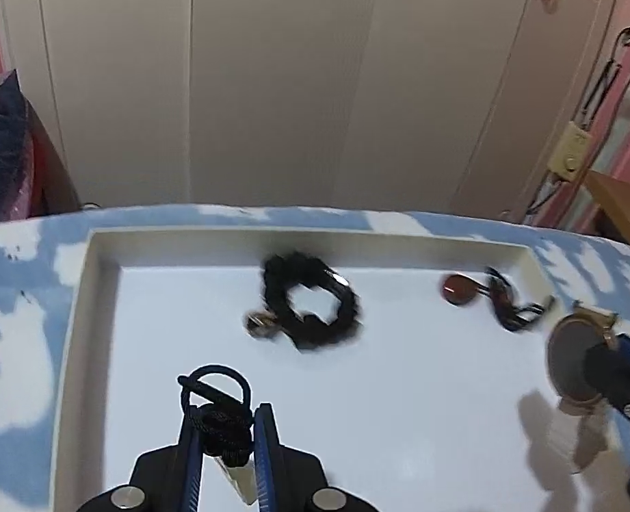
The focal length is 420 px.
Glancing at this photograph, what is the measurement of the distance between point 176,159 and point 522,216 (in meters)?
1.20

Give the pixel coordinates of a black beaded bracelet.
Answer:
(313, 306)

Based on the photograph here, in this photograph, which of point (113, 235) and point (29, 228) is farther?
point (29, 228)

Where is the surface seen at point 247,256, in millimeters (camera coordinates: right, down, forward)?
(-43, 0, 265)

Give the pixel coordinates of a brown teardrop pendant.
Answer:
(458, 289)

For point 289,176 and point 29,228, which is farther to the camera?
point 289,176

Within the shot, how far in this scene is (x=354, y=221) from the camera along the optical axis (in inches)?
13.11

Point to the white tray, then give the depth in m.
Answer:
(77, 330), 0.183 m

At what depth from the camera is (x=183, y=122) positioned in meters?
0.93

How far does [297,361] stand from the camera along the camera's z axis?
234 millimetres

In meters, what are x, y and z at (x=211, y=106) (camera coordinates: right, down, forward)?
(-0.225, -0.354, 0.923)

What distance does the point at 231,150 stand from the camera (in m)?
1.02

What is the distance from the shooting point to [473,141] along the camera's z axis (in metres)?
1.15

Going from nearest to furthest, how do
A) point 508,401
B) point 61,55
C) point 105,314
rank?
point 105,314 < point 508,401 < point 61,55

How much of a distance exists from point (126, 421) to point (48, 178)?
0.97m

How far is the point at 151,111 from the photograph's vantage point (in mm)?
885

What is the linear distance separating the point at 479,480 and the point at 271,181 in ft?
3.24

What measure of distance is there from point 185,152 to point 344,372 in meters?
0.89

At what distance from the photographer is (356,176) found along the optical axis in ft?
3.85

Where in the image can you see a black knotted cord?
(221, 409)

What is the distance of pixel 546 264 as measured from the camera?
0.37m
